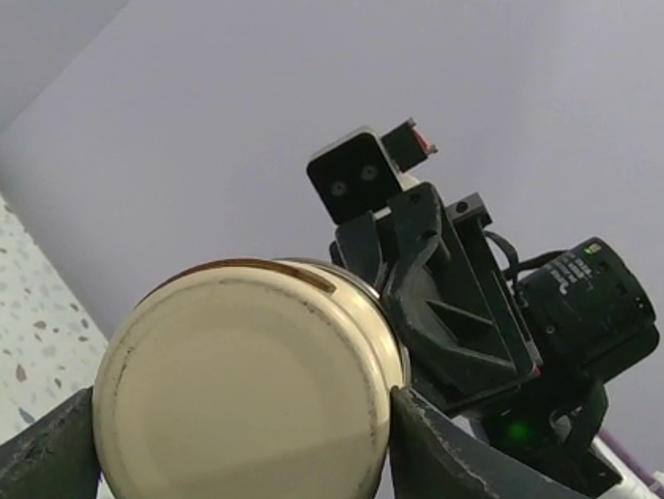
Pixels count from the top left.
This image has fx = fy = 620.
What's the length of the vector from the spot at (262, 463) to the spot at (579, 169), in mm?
about 682 millimeters
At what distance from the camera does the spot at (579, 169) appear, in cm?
about 72.4 centimeters
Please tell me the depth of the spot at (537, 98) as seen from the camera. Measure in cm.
about 72.8 centimeters
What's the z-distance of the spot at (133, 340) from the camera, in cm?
about 12.5 centimeters
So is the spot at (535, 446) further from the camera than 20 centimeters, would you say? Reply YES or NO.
YES
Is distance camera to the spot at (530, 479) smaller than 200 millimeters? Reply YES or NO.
YES
